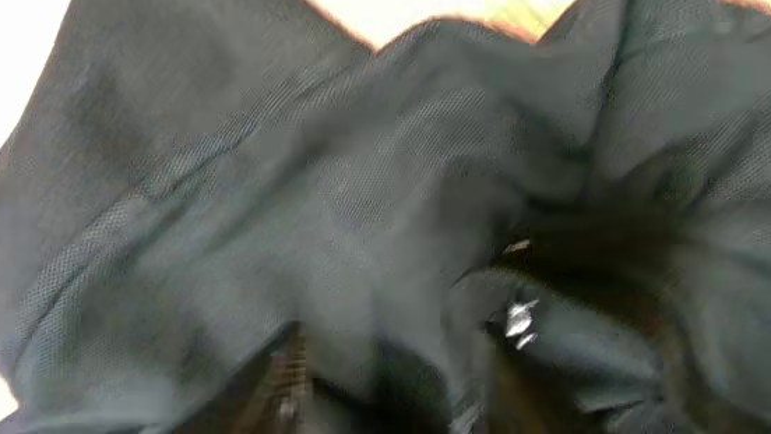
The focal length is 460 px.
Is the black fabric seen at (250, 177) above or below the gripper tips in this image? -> The black fabric seen at (250, 177) appears above the gripper tips in the image.
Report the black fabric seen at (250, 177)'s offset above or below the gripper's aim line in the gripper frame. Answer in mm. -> Go 20 mm up.
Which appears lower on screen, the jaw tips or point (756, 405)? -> Point (756, 405) is lower in the shot.
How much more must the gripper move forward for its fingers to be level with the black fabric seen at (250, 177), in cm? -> Approx. 3.9 cm.
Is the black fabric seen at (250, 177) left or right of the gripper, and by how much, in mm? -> Estimate: 38 mm to the left.
